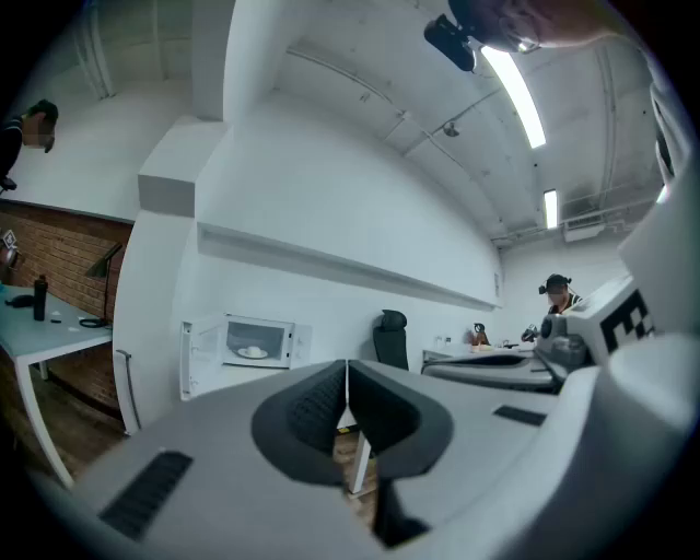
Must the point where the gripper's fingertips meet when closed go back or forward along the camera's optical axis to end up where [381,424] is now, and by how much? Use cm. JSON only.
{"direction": "back", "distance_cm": 4.7}

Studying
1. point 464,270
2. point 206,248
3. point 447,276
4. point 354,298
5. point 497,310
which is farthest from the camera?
point 497,310

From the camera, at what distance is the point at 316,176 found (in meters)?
1.127

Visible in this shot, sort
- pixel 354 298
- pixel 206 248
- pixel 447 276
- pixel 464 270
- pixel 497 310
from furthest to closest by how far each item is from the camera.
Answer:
pixel 497 310 → pixel 464 270 → pixel 447 276 → pixel 354 298 → pixel 206 248

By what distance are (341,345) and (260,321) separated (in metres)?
0.699

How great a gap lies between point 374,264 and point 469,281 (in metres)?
1.923

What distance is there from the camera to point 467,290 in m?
2.163

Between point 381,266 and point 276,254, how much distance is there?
807 millimetres

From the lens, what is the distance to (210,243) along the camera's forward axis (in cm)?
86.9

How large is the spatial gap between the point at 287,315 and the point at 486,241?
4.250m

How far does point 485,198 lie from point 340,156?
2708 mm

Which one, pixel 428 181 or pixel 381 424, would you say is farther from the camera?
pixel 428 181

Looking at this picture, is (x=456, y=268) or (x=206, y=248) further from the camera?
(x=456, y=268)

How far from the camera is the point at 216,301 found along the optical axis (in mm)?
856

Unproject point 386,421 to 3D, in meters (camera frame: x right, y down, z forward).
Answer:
(0.017, 0.065, 0.060)

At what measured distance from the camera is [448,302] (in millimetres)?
2101

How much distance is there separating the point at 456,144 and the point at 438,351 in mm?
2553

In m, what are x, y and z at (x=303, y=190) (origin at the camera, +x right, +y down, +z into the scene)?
(-0.329, -0.626, 1.063)

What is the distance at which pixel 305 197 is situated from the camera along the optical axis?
41.94 inches

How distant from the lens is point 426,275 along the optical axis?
5.352 ft

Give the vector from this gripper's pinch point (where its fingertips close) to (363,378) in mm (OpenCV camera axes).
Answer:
(-1, 1, -28)

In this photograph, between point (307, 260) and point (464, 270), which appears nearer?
point (307, 260)

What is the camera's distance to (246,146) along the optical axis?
869 millimetres

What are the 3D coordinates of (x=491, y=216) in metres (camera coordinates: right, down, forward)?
(2.908, -1.303, 2.659)

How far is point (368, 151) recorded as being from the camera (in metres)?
1.472

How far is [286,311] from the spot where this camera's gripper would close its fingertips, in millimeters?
1073

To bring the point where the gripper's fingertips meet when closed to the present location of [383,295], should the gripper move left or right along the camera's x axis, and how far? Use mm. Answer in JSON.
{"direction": "right", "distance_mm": 300}
